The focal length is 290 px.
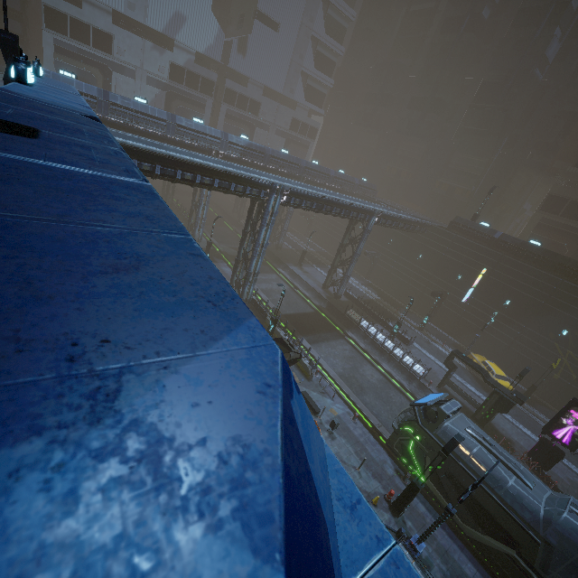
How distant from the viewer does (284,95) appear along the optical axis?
59.5m

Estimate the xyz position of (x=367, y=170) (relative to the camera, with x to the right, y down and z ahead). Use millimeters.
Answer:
(17908, -27225, 66250)

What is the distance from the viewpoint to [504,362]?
112ft

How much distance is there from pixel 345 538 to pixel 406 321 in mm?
40238

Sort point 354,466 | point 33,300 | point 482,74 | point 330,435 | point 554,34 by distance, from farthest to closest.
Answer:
point 482,74
point 554,34
point 330,435
point 354,466
point 33,300

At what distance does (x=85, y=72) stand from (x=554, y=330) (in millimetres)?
69787

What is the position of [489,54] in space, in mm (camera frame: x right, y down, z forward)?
(33095, -38773, 47812)

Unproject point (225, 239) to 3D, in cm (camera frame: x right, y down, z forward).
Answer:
(-1035, -800, 4700)

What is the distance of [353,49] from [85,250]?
8506 cm

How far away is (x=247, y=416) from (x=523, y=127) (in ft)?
204

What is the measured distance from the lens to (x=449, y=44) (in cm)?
4912

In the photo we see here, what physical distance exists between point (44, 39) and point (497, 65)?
6498 centimetres

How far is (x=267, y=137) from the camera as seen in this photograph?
62531mm

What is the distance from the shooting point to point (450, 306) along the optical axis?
3862 cm

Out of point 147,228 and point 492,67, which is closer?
point 147,228

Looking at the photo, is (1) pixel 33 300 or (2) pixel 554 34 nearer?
(1) pixel 33 300

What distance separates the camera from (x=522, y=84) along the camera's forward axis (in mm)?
41469

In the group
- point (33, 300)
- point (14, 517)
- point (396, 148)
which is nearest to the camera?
point (14, 517)

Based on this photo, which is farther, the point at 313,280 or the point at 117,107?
the point at 313,280

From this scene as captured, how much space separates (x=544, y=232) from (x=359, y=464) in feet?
151

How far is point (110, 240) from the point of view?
1.14 metres

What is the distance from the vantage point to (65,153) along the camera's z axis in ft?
6.81

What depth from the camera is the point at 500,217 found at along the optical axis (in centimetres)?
5169
